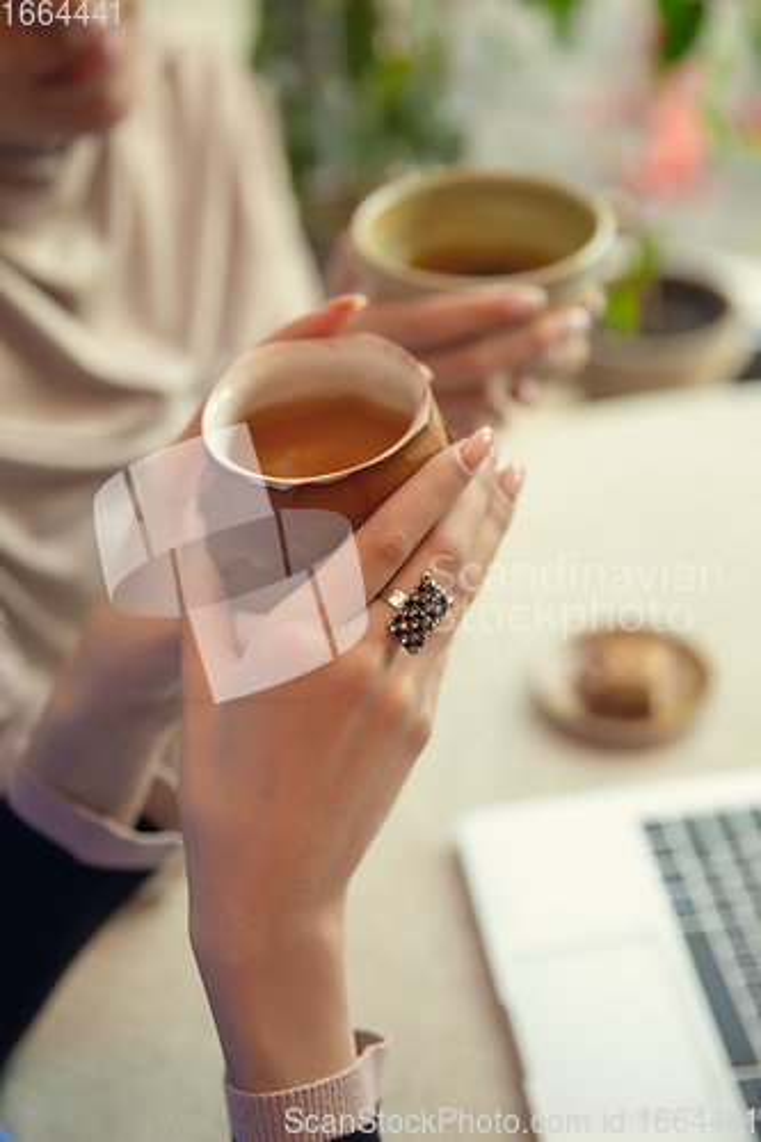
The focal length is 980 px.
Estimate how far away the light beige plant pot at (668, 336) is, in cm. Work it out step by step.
Edge pixels: (583, 369), (752, 348)
Real span ~ 25.5 cm
Apparent span = sqrt((752 - 583)**2 + (369 - 348)**2) = 170 px
Distance = focal length * real span / apparent span = 980 * 25.5 / 170 = 147.0 cm
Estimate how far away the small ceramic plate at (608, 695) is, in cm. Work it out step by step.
Edge pixels: (532, 686), (707, 685)
Real span ~ 12.1 cm
Apparent span = sqrt((707 - 532)**2 + (686 - 685)**2) = 175 px
Distance = focal length * real span / apparent span = 980 * 12.1 / 175 = 67.8 cm
